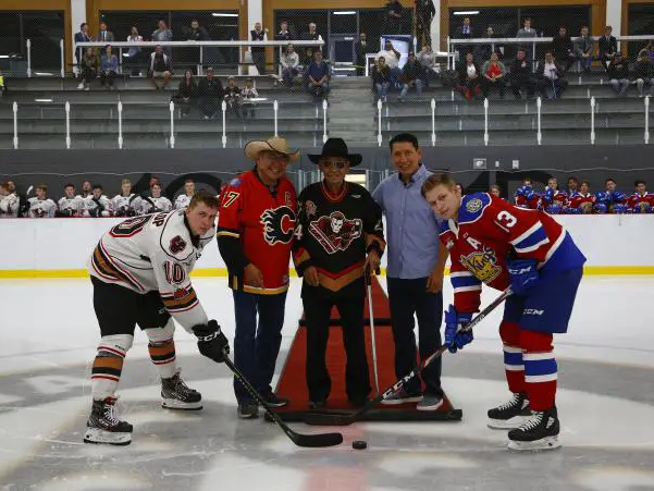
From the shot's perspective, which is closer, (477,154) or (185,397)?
(185,397)

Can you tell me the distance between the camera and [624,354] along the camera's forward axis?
554cm

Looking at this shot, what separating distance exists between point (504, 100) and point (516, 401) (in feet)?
29.5

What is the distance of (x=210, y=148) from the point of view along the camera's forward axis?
11872 millimetres

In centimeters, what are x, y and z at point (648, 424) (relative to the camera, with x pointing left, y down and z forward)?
(-138, 77, 385)

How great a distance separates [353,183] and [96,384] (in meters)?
1.44

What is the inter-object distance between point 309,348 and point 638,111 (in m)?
9.45

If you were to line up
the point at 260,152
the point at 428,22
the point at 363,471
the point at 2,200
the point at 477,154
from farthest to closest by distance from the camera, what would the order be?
1. the point at 428,22
2. the point at 477,154
3. the point at 2,200
4. the point at 260,152
5. the point at 363,471

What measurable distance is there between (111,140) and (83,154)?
416mm

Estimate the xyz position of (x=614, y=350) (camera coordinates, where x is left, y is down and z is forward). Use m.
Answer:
(-1.83, 0.67, 5.70)

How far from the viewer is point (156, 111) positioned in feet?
40.0

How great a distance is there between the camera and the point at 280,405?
404cm

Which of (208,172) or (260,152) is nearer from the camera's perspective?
(260,152)

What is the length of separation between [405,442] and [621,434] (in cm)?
91

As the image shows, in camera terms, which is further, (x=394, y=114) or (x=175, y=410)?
(x=394, y=114)

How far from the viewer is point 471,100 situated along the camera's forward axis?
12516 mm

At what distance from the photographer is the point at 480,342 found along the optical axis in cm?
611

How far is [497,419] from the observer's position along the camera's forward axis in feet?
12.8

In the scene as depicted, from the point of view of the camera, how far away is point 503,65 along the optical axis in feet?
43.5

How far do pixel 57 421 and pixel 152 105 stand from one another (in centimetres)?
882

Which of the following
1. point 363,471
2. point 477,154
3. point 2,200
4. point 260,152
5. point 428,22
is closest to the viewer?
point 363,471

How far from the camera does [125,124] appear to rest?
1209cm

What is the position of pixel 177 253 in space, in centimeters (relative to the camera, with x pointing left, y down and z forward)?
(59, 3, 353)
